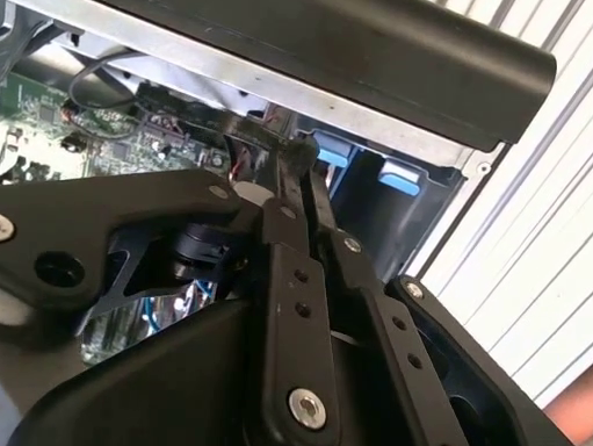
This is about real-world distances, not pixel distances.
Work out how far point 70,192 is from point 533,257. 15.1 inches
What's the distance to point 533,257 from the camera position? 15.1 inches
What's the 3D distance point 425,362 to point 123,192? 2.7 inches
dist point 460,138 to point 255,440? 5.4 inches
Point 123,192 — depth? 3.6 inches
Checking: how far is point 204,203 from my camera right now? 4.1 inches
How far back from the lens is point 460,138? 6.6 inches
